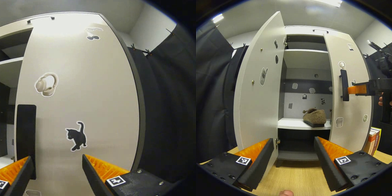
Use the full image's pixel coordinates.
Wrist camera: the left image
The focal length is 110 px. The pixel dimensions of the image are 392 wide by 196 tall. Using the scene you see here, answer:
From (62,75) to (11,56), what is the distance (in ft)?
1.563

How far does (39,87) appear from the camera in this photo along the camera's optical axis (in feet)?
0.613

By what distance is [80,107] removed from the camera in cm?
19.6

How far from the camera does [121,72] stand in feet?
0.786

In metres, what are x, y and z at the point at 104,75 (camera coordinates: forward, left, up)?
(0.226, -0.016, 0.053)

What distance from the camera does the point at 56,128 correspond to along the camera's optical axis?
17.5 cm

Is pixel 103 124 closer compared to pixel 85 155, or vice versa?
pixel 85 155

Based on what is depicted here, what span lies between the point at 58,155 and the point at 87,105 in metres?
0.121

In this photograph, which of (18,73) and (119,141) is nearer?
(119,141)

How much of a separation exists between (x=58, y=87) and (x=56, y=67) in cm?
5.3

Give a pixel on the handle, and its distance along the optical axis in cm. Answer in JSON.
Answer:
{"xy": [26, 137], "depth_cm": 13.0}

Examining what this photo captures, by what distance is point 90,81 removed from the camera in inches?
8.46

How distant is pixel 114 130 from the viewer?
0.653 feet

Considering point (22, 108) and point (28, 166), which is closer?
point (28, 166)

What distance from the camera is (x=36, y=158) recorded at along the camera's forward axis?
149 millimetres

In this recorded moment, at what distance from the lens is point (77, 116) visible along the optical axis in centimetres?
19.0

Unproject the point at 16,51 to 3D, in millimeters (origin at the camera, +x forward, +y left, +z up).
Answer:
(385, 379, 291)

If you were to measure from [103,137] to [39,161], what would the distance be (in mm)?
135
